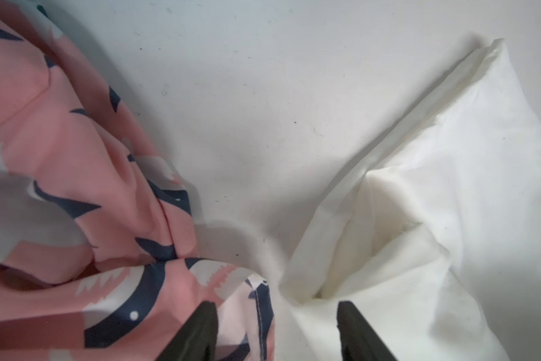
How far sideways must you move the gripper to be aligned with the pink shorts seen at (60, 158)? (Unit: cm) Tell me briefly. It comes to 10 cm to the left.
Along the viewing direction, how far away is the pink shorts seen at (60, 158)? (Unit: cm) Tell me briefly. Depth: 11 cm.
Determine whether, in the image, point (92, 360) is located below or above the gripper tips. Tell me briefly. Point (92, 360) appears below the gripper tips in the image.
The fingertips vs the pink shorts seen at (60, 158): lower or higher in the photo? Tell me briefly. In the photo, the fingertips appear lower than the pink shorts seen at (60, 158).
